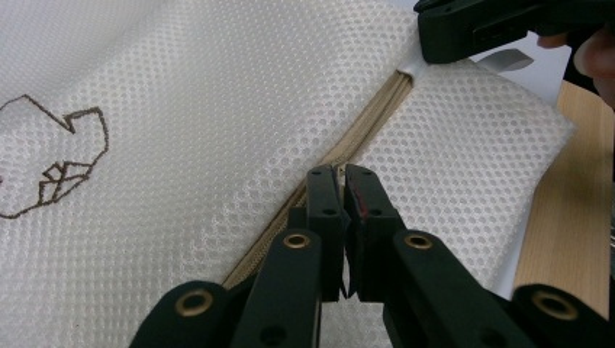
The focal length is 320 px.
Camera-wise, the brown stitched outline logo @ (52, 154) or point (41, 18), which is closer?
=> the brown stitched outline logo @ (52, 154)
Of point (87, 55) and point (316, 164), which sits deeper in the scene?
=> point (87, 55)
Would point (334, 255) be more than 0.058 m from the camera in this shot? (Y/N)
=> Y
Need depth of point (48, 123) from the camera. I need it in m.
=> 0.151 m
